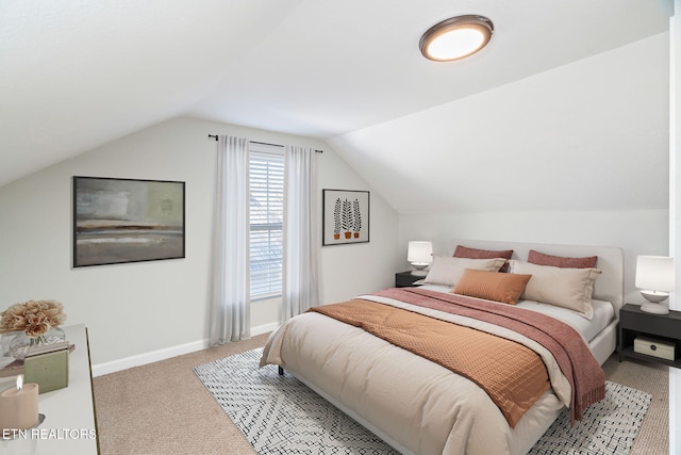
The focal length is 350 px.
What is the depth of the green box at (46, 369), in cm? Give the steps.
Edge pixels: (23, 371), (68, 371)
Real size ≈ 17.5 cm
Size in the image = 68 - 23 = 45 px
Distance = focal length × real size / size in the image = 350 × 17.5 / 45 = 136.1 cm
